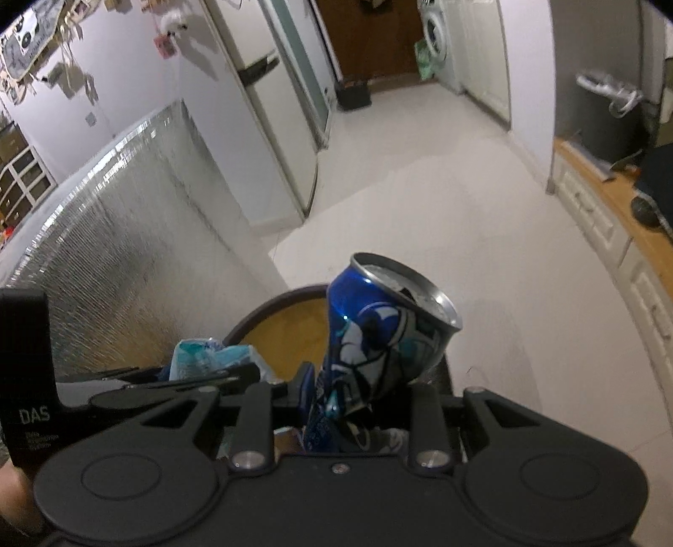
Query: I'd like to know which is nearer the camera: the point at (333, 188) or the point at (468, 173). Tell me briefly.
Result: Going with the point at (468, 173).
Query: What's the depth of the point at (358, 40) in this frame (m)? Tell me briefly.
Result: Close to 2.30 m.
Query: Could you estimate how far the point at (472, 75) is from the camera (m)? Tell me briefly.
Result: Looks like 1.57 m.
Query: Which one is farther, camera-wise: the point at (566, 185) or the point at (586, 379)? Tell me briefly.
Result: It's the point at (566, 185).
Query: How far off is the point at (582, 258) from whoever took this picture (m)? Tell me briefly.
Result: Somewhere near 0.81 m.
